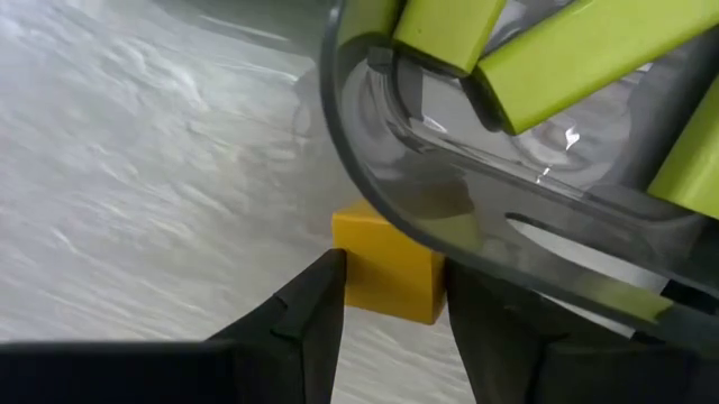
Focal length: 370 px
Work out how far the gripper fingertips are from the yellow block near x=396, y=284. Around 0.4in, I'd say.
